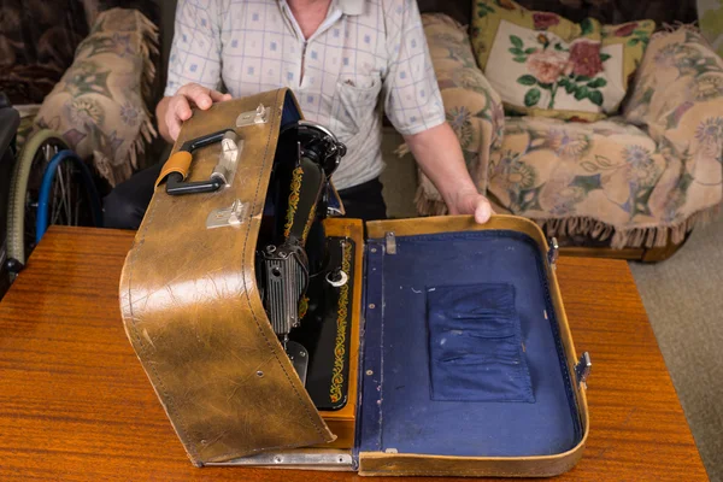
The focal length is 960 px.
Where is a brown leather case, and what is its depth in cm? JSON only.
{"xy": [239, 339], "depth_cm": 110.7}
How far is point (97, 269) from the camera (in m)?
1.50
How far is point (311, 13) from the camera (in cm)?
164.7
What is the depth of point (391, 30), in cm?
165.4
